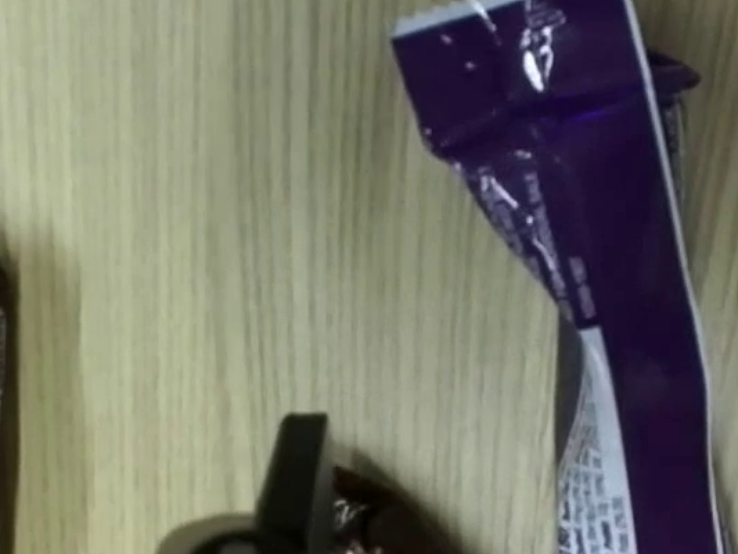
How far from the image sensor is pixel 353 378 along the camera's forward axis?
22.5 cm

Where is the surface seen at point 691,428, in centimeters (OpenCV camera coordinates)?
(6.0, 2.8, 18.3)

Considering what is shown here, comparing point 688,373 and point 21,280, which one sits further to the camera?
point 21,280

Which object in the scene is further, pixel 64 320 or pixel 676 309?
pixel 64 320

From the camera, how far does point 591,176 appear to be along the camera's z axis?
161 millimetres

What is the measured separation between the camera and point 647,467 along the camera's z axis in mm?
186

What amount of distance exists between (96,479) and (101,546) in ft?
0.059

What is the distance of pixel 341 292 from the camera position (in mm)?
220

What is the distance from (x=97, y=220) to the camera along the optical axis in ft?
0.737

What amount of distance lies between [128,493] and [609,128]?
14.8cm

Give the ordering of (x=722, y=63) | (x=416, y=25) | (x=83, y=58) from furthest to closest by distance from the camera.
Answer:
1. (x=83, y=58)
2. (x=722, y=63)
3. (x=416, y=25)

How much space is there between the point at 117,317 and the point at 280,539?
0.126 m

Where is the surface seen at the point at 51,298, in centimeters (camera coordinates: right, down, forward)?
(-7.1, 0.5, 23.2)

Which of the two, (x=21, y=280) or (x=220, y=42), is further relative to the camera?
(x=21, y=280)

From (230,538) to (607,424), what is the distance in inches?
3.53

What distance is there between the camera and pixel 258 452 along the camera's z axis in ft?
0.767

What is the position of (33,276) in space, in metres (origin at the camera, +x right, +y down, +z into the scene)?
(-0.075, 0.000, 0.231)

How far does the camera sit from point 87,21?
213 mm

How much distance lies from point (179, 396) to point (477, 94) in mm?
109

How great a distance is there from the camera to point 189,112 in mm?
214

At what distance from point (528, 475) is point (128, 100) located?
0.389ft

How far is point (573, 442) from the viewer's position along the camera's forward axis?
0.192 metres

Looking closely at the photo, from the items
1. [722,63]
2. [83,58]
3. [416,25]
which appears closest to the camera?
[416,25]
